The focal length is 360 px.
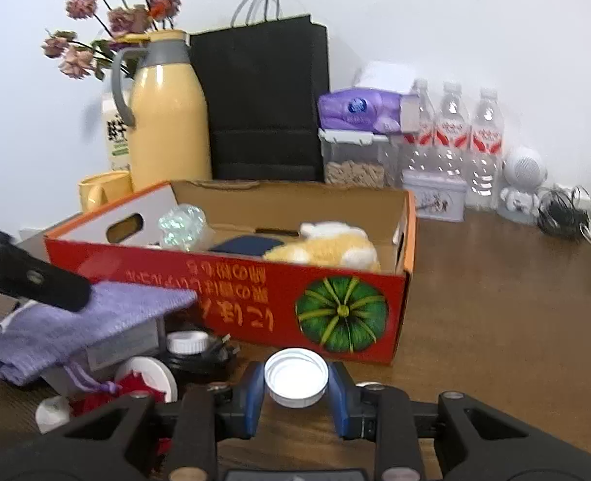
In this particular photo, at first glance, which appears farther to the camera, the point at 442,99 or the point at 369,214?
the point at 442,99

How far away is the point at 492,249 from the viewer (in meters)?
0.433

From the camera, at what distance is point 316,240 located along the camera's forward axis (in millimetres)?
291

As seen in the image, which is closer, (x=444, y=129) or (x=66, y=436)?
(x=66, y=436)

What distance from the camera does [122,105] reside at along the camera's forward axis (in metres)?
0.478

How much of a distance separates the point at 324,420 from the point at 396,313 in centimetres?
7.7

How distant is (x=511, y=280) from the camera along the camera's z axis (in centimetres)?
35.0

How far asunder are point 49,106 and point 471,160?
1.159 meters

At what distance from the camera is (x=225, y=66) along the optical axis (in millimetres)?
599

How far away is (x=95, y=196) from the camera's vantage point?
1.634ft

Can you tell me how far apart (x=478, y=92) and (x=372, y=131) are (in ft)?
0.809

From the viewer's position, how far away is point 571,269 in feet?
1.221

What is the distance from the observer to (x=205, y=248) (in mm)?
376

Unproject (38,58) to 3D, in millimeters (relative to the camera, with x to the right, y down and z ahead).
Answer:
(-825, -627, 849)

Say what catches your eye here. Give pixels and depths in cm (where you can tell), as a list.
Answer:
- white bottle lid (296, 376): 14.3 cm
- black cable (208, 356)
- red cardboard box (247, 304): 24.2 cm

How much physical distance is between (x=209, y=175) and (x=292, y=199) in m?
0.216

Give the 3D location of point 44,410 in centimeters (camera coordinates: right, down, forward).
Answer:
(-16.0, 10.2, 17.0)

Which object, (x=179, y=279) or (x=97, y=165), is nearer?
(x=179, y=279)
